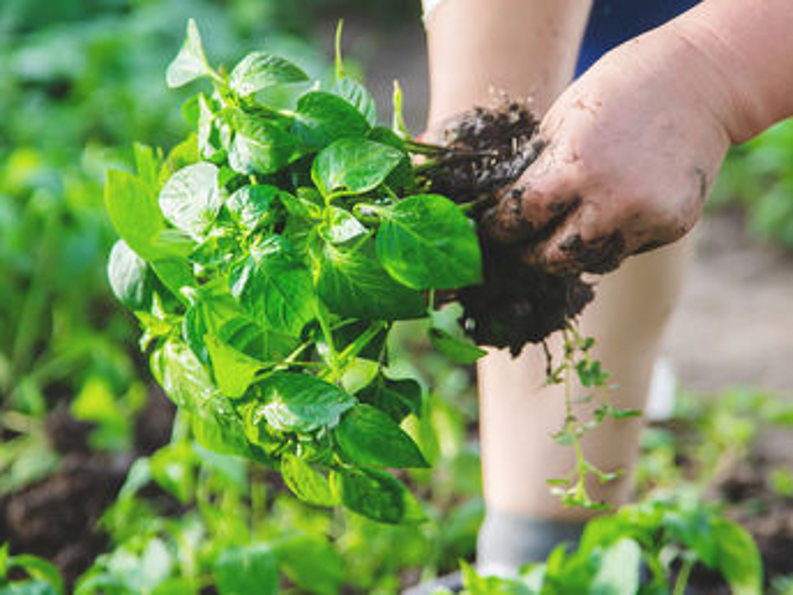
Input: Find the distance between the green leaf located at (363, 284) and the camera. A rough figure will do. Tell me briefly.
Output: 59 centimeters from the camera.
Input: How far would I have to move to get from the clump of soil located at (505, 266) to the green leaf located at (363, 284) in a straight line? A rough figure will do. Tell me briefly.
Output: approx 8 centimeters
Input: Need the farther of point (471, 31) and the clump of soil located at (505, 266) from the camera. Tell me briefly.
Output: Looks like point (471, 31).
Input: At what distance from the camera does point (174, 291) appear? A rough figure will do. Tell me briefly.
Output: Looks like 64 centimeters.
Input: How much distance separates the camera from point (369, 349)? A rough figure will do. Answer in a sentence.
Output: Its depth is about 64 centimeters.
